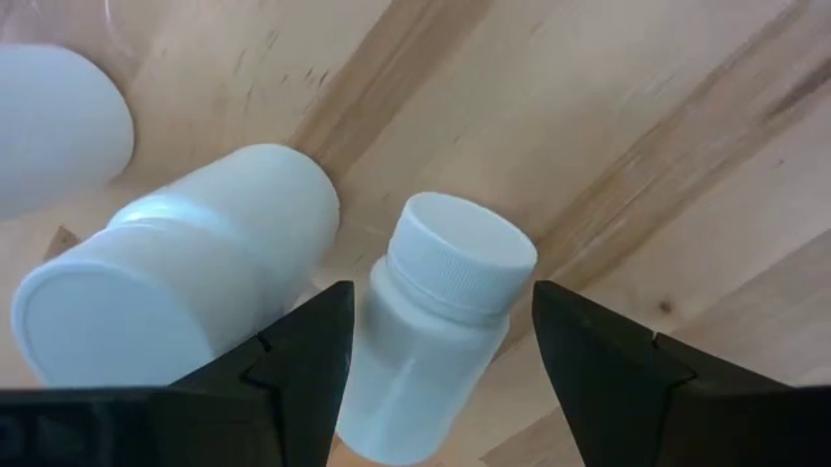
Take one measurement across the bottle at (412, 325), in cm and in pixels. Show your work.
Actual size: about 3.6 cm
Edge pixels: (365, 301), (486, 364)
Size in pixels = sqrt((486 - 365)^2 + (364 - 301)^2) = 136 px
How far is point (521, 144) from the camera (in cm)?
11.9
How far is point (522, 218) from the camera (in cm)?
12.7
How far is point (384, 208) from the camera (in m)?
0.131
